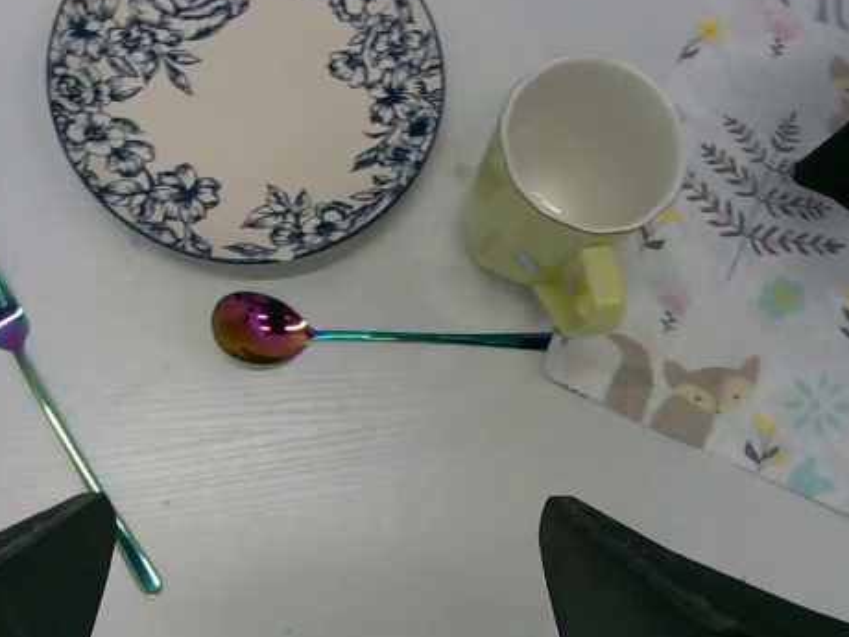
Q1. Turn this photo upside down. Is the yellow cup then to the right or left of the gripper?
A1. left

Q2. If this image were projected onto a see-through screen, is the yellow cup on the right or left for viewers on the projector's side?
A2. right

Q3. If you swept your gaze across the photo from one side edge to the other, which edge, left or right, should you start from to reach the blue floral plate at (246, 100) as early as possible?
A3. left

